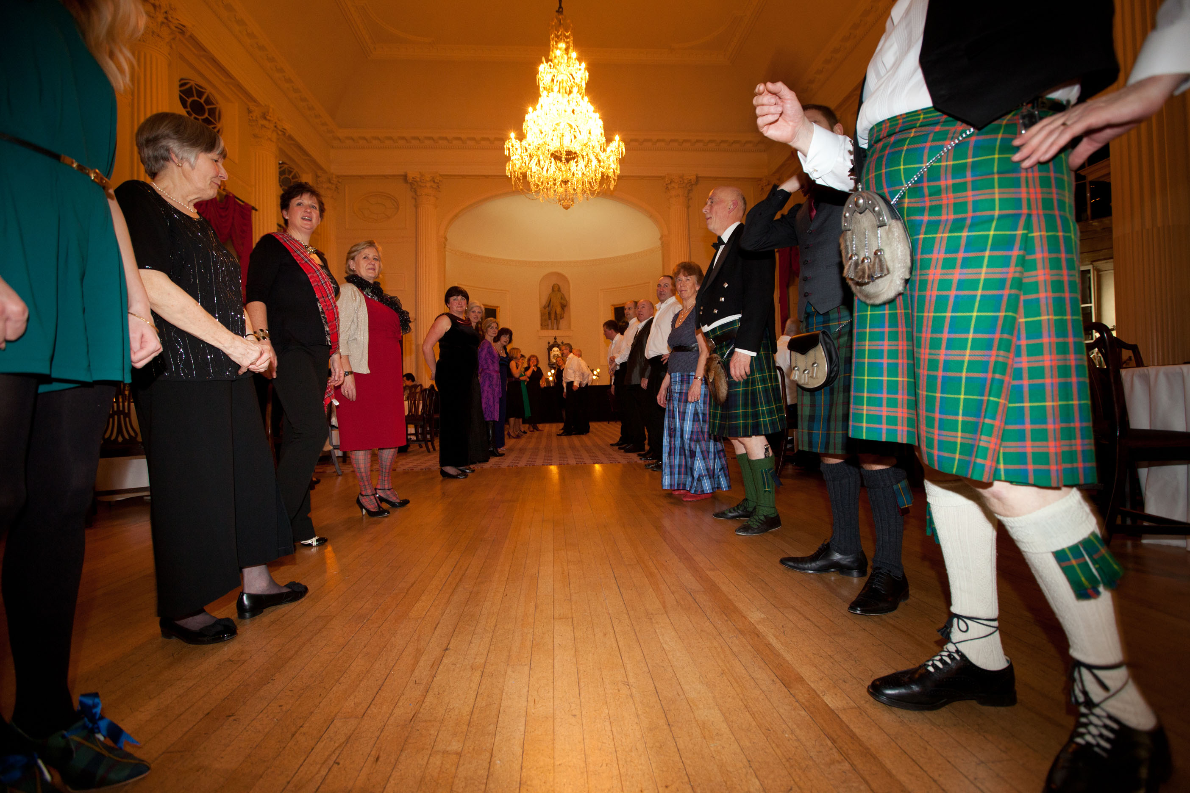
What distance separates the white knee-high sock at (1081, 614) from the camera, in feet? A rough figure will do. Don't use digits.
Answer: four feet
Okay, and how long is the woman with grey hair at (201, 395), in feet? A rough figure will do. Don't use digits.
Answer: five feet
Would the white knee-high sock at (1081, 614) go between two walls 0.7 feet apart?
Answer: yes
